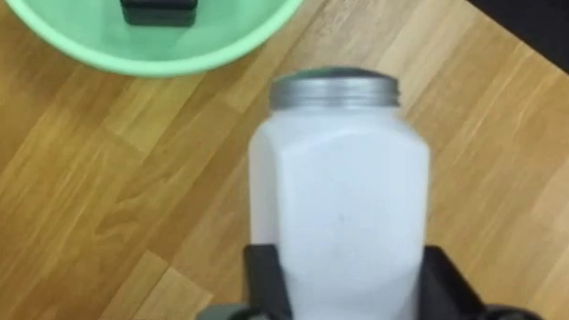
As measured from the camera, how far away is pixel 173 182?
35.1 centimetres

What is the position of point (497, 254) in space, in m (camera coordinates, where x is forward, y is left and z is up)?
(0.374, -0.111, -0.050)

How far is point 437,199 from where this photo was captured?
0.371 meters

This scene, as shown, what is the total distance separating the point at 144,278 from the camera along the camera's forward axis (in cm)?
34.5

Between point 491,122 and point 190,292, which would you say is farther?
point 491,122

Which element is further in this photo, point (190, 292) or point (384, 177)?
point (190, 292)

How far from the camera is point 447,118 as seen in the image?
37.5 cm

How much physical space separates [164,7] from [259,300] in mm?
211

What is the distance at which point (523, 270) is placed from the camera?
376 mm

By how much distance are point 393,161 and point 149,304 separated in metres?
0.218

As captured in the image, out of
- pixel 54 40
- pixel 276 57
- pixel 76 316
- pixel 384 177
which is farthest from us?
pixel 276 57

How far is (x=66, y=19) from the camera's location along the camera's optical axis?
34.3 cm

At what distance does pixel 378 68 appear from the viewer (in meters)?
0.371

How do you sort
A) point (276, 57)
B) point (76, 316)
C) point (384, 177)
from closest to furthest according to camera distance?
point (384, 177) < point (76, 316) < point (276, 57)

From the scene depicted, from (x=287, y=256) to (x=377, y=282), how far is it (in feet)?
0.072

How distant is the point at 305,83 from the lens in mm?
166

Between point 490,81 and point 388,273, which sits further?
point 490,81

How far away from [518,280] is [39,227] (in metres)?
0.249

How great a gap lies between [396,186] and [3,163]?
0.242m

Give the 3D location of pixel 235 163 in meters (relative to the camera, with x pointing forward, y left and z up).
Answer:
(0.356, 0.025, -0.002)

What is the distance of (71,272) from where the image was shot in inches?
13.38

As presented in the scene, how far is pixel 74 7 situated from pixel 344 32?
0.450 feet

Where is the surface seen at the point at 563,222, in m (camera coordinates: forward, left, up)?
(0.380, -0.146, -0.033)
